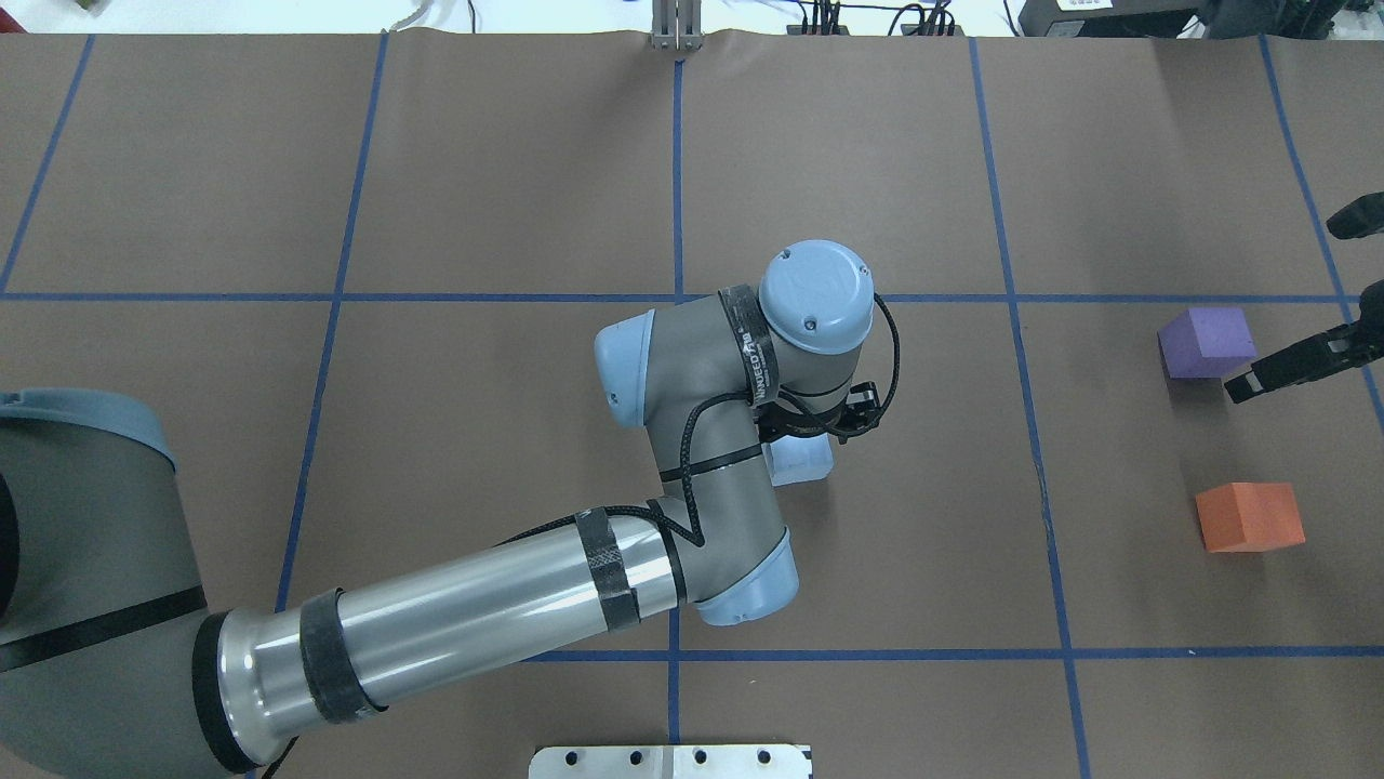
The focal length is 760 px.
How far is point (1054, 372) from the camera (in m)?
0.864
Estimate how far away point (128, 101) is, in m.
0.989
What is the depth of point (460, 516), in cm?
80.2
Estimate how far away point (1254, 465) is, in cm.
82.9
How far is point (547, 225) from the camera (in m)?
0.935
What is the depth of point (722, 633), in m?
0.766
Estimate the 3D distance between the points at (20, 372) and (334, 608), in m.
0.687
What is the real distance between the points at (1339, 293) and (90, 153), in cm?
154.9
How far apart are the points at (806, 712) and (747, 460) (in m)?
0.359
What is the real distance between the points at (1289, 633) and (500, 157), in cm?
103.7
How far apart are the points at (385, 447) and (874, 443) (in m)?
0.539
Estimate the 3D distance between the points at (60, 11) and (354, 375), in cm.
86.8
